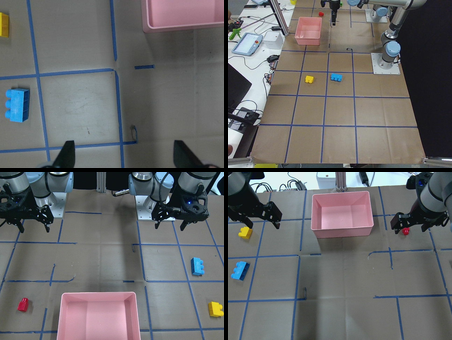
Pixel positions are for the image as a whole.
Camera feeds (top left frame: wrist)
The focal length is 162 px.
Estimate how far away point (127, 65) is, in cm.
49.2
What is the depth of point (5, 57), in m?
0.49
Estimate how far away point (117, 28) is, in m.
0.48
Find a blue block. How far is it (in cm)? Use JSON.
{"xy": [17, 104], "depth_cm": 47.5}
